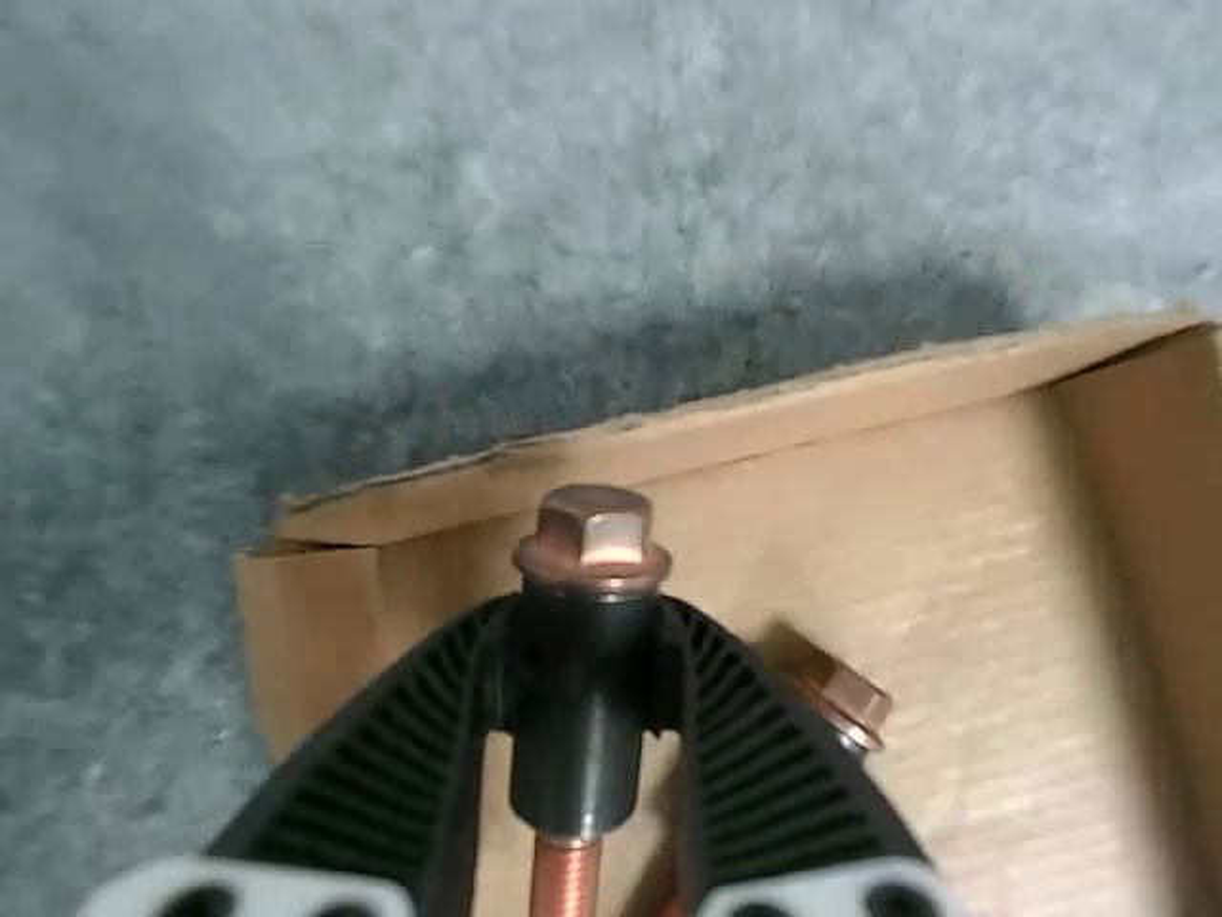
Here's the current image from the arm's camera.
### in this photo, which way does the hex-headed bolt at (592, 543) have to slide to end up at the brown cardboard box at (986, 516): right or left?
right

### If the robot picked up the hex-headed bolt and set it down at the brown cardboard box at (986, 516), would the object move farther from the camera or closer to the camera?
farther

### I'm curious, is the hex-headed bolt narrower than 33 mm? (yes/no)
yes

